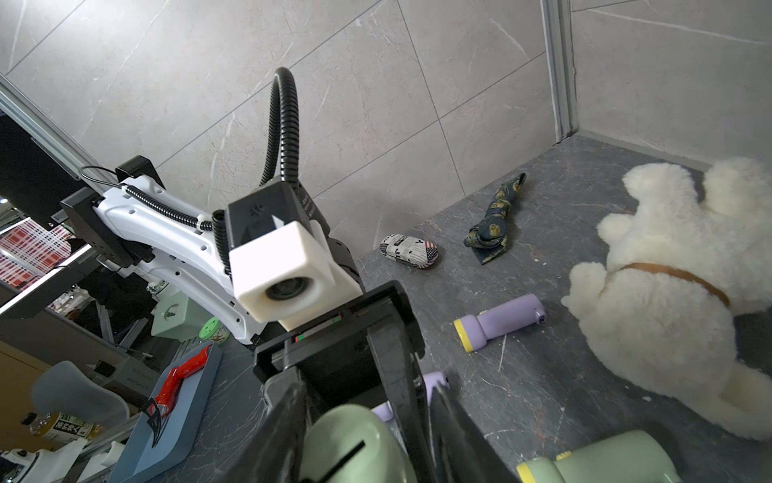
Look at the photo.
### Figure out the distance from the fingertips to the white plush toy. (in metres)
0.301

